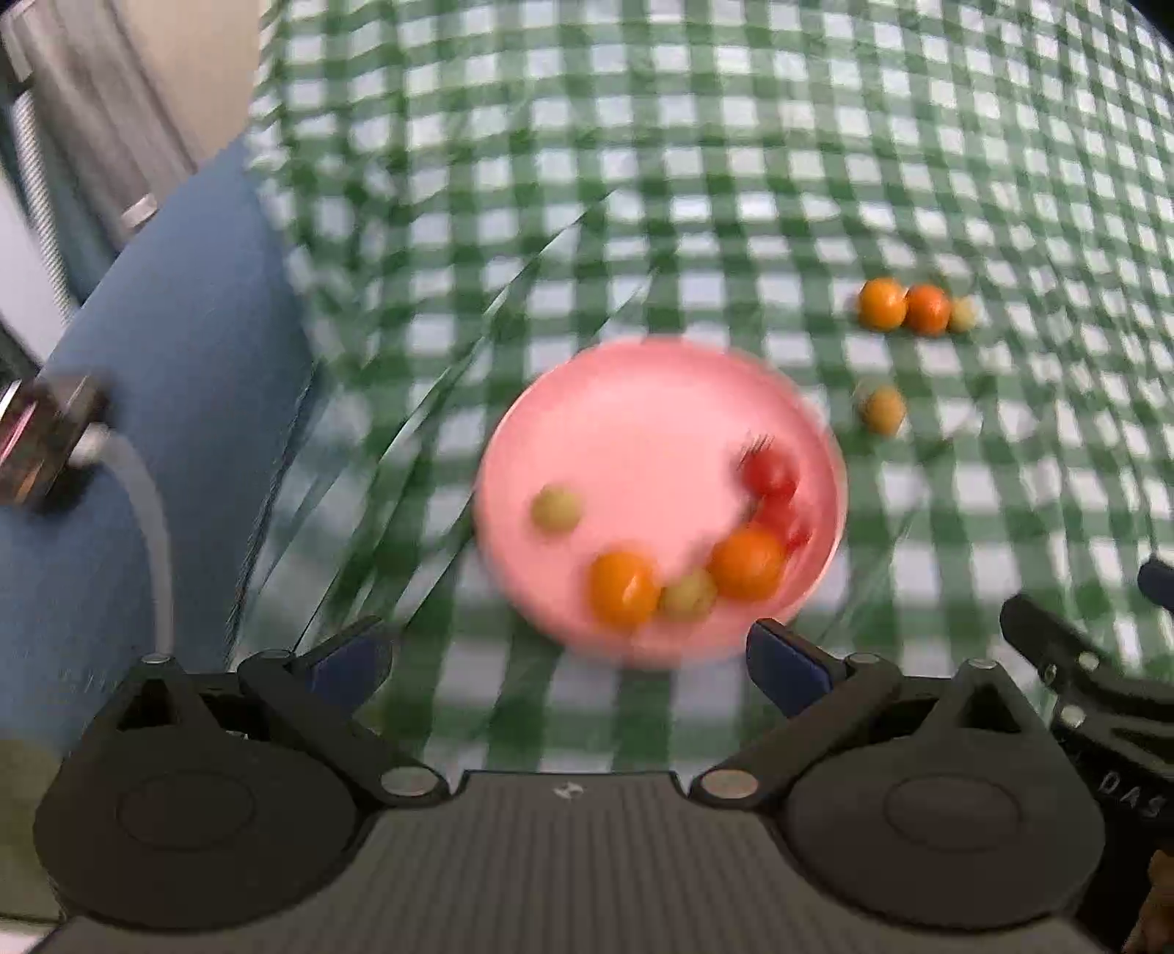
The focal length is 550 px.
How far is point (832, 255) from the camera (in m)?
0.39
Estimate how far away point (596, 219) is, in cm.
42.8
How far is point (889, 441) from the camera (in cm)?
30.3
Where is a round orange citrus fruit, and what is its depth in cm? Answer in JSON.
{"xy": [882, 296], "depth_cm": 33.3}
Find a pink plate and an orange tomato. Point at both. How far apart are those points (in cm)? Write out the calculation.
Pink plate: at (646, 425), depth ~ 32.3 cm
Orange tomato: at (748, 561), depth ~ 24.5 cm
Offset in the image plane ~ 8.1 cm
Depth offset = 32.3 - 24.5 = 7.8 cm
Straight-line distance = sqrt(offset in the image plane**2 + depth offset**2) = sqrt(8.1**2 + 7.8**2) = 11.2 cm
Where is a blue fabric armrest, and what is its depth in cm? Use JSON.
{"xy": [193, 329], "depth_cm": 24.4}
